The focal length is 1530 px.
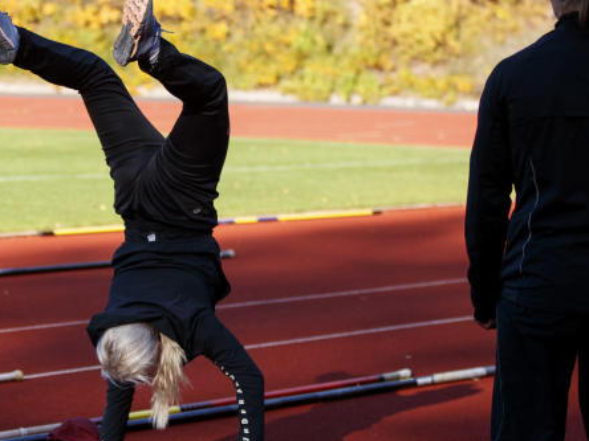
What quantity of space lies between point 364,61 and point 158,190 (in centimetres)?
3853

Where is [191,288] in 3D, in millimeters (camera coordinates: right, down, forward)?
(-418, 276, 6245)

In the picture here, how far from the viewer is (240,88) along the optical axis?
149 feet

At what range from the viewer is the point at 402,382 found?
8274mm

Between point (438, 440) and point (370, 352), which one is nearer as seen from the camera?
point (438, 440)

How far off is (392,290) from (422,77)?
3142 cm

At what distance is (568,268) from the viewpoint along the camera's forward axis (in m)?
4.04

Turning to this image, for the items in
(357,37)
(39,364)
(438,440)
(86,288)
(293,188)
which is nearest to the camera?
(438,440)

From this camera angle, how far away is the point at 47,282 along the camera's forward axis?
492 inches

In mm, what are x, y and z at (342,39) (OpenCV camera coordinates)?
(1478, -5521, 46789)

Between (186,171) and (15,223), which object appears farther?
(15,223)

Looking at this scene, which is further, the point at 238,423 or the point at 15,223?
the point at 15,223

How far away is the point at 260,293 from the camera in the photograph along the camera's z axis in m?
11.9

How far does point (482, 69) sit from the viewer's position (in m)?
43.0

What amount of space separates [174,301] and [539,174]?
2.44 m

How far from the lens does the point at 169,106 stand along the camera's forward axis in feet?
120

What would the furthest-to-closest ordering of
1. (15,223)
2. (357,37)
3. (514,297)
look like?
1. (357,37)
2. (15,223)
3. (514,297)

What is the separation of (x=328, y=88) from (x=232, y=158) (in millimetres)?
18512

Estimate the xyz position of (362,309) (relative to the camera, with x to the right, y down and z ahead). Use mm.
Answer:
(501, 652, 11206)

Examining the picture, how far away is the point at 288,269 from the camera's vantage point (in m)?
13.1

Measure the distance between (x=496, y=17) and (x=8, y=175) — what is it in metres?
24.7

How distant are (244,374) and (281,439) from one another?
1229 mm

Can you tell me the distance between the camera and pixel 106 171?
2171cm
